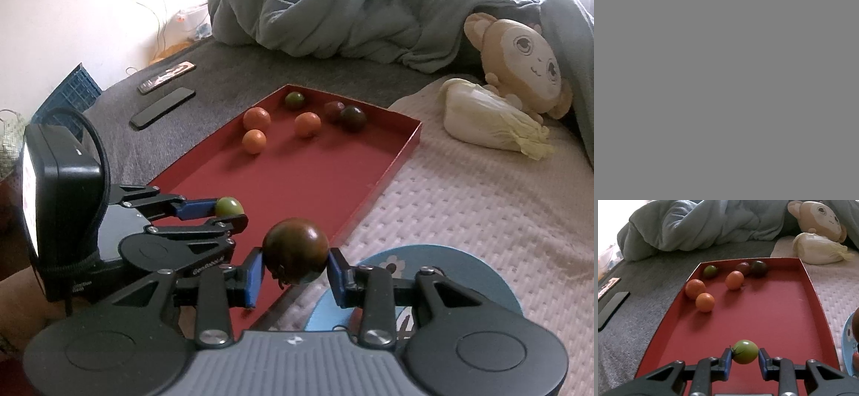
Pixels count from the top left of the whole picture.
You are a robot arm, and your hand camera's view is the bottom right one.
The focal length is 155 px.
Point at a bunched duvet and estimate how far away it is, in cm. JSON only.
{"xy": [710, 221], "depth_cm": 40.2}
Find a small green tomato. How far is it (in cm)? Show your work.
Position in the image: (745, 351)
Edge pixels: (745, 339), (745, 364)
Apparent span = 364 - 339 = 25 px
Physical span ≈ 2.5 cm
Depth = focal length · physical span / apparent span = 155 · 2.5 / 25 = 15.5 cm
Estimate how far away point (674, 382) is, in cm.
7.0
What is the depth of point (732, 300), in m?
0.29
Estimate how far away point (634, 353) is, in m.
0.21
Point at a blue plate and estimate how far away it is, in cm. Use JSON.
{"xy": [845, 329], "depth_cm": 19.2}
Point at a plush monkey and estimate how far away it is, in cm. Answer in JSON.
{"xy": [820, 216], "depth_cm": 37.6}
